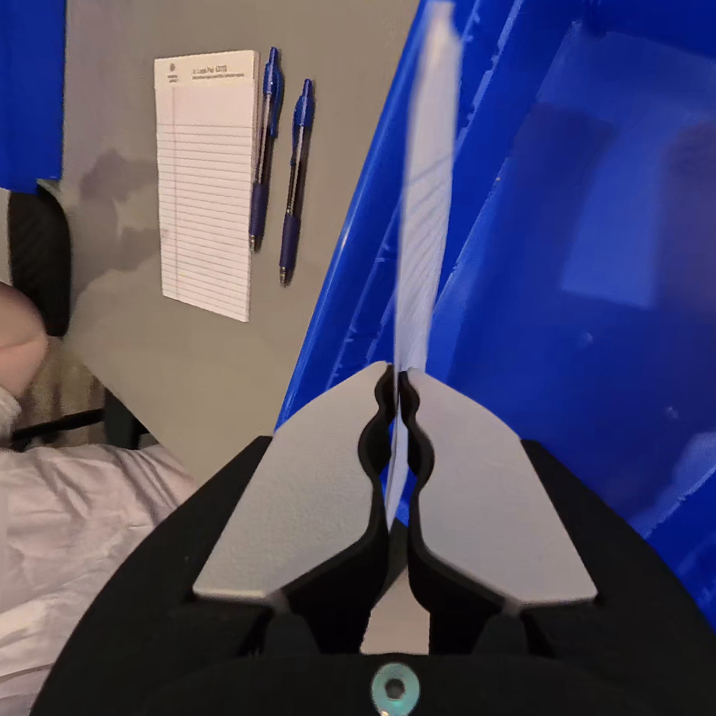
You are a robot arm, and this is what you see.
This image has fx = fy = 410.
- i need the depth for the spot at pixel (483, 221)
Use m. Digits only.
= 0.255
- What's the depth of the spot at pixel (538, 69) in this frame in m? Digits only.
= 0.219
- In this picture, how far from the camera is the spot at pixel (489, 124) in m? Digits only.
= 0.216
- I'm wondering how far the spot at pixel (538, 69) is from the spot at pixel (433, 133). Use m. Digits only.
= 0.137
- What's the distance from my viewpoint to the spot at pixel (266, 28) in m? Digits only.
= 0.340
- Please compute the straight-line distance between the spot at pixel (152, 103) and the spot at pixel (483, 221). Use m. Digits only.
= 0.348
